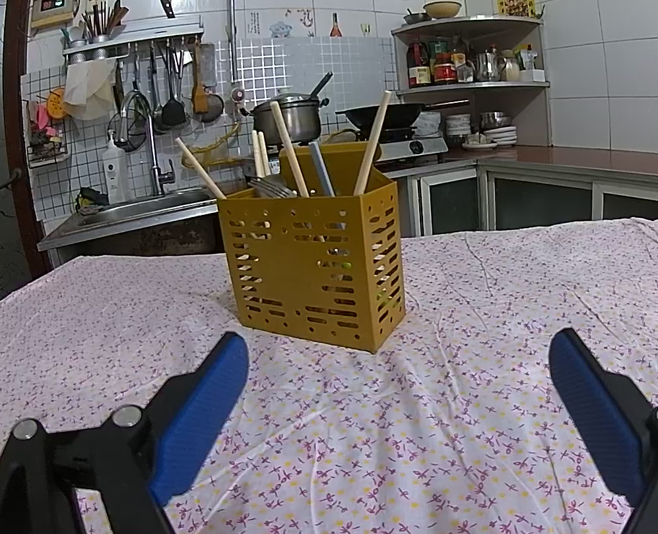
closer one? point (x=308, y=217) / point (x=111, y=303)
Point (x=308, y=217).

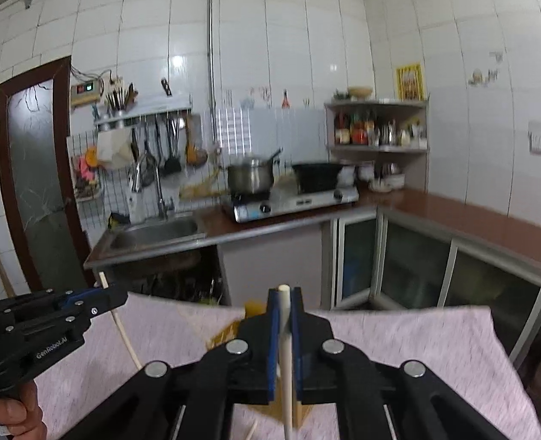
closer one? point (x=122, y=267) / point (x=304, y=37)
Point (x=122, y=267).

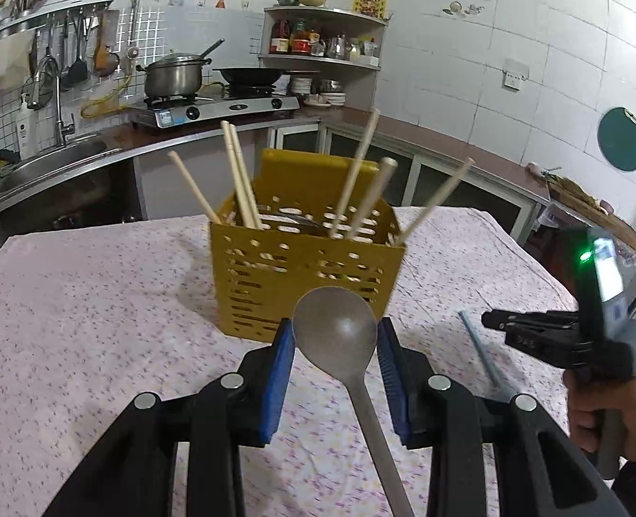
closer one? point (x=98, y=347) / point (x=359, y=111)
Point (x=98, y=347).

